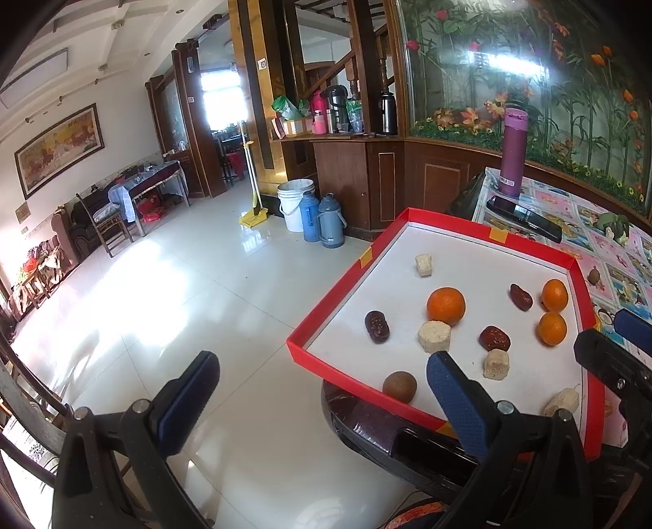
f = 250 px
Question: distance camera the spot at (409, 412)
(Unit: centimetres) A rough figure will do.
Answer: I'd say 13 cm.

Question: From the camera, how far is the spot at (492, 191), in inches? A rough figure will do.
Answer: The camera is 18 in from the spot at (492, 191).

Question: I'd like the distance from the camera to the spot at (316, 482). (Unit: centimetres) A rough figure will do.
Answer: Roughly 65 cm from the viewpoint.

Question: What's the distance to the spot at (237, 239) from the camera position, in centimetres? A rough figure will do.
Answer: Around 202 cm.

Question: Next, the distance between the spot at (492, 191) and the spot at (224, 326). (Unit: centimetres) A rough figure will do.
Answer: My estimate is 131 cm.

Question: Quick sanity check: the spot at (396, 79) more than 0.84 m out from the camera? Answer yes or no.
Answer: Yes

